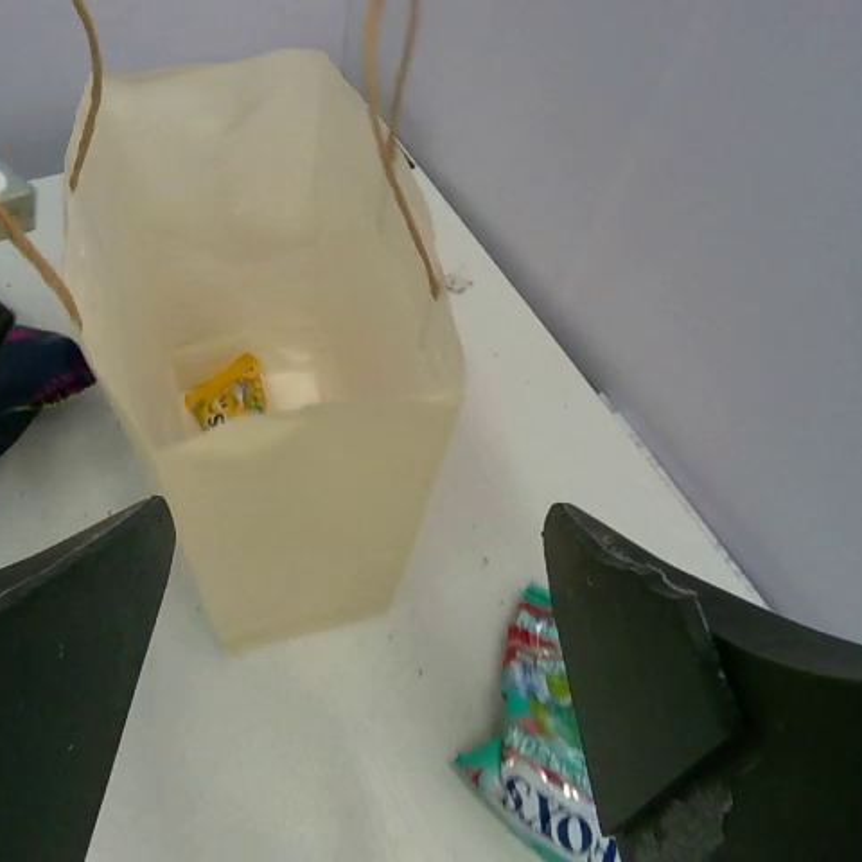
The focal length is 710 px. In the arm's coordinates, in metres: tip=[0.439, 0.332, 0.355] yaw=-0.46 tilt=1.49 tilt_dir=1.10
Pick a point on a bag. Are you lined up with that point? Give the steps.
Bag: at (239, 223)
Where the gripper would land if it went straight down: (304, 775)
Error right in the image ≈ -0.063 m
Error up in the image ≈ 0.267 m
Image right, in the arm's axes = (cos(yaw), sin(yaw)) = (cos(-0.46), sin(-0.46)) = (0.896, -0.444)
Image up, in the arm's axes = (-sin(yaw), cos(yaw)) = (0.444, 0.896)
Move = error right × image right + error up × image up = -0.063 × (0.896, -0.444) + 0.267 × (0.444, 0.896) = (0.062, 0.267) m
Goal = tip + move = (0.439, 0.332) + (0.062, 0.267) = (0.501, 0.599) m
Length of the move = √(0.062² + 0.267²) = 0.274 m
Lined up (within 0.02 m)? 0.274 ≥ 0.02, so no
